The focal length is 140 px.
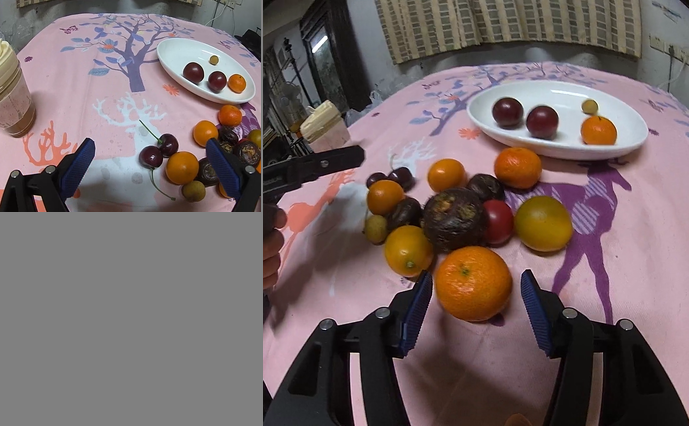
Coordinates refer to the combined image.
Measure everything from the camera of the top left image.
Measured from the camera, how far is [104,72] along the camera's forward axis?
10.66 inches

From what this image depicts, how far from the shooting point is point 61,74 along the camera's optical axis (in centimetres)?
25.6

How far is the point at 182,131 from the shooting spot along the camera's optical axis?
0.196 metres

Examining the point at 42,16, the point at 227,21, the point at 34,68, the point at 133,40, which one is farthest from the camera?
the point at 227,21

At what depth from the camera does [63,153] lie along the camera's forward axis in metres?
0.159

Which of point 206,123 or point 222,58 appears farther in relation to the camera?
point 222,58

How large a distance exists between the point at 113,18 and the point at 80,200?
0.591 metres

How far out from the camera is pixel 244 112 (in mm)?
225

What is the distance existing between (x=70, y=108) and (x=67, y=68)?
11.0 centimetres

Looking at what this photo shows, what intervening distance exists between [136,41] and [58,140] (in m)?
0.322

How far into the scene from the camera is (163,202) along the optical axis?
0.428ft

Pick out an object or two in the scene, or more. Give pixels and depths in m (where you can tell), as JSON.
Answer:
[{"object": "desk", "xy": [70, 78], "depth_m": 0.251}, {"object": "lidded cup", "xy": [1, 89]}, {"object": "white plate", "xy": [175, 52], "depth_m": 0.338}]

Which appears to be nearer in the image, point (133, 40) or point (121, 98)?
point (121, 98)

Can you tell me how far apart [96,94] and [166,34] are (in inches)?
13.54

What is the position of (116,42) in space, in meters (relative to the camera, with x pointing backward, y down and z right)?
(-0.363, -0.172, -0.042)

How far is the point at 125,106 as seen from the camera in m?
0.220

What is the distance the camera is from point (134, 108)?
0.715 feet

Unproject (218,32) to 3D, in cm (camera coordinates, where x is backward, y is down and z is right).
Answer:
(-58.0, -39.5, 45.2)
